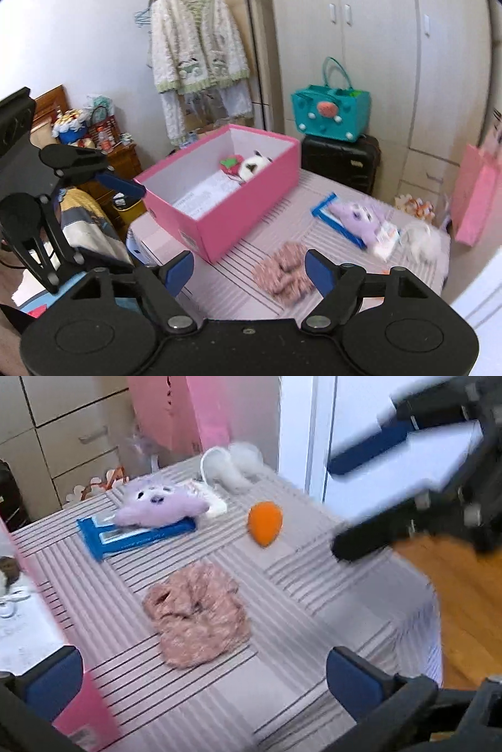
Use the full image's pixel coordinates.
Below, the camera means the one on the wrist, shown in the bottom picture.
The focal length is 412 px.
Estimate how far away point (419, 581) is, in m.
0.412
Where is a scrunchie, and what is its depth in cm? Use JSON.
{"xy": [198, 614], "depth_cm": 36.6}
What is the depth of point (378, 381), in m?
0.830
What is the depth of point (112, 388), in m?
1.199
